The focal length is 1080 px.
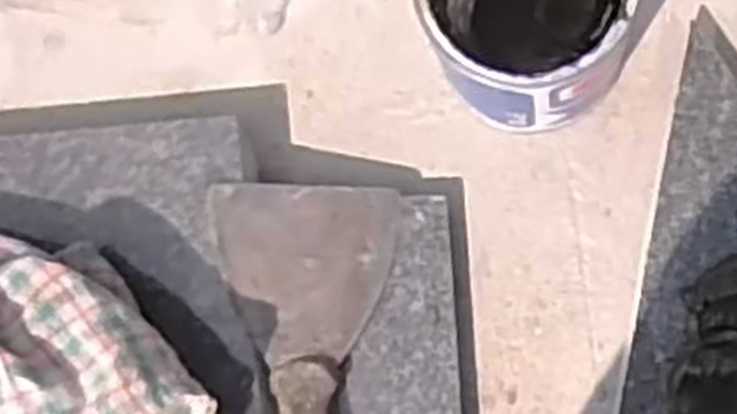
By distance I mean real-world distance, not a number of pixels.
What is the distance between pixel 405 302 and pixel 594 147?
0.13 m

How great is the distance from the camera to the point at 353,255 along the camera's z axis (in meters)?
0.57

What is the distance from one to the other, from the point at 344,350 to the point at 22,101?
234 millimetres

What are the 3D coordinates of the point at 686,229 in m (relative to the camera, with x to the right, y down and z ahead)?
(0.166, 0.012, 0.546)

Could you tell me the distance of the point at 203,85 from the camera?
617mm

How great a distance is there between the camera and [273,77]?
0.62 m

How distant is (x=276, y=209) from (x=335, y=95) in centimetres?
8.2

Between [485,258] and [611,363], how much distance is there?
8.8 centimetres

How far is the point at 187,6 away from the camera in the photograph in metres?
0.62

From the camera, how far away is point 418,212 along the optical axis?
573 mm

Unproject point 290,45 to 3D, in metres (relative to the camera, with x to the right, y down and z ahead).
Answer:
(-0.041, -0.089, 0.616)

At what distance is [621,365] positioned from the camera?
0.56m

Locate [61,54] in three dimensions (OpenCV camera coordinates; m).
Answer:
(-0.168, -0.085, 0.639)

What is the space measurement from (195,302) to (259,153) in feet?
0.28

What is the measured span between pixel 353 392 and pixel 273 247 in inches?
3.40

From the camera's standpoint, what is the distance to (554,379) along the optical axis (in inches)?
22.49

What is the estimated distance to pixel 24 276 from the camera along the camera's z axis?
533 mm

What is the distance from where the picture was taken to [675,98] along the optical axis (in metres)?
0.56
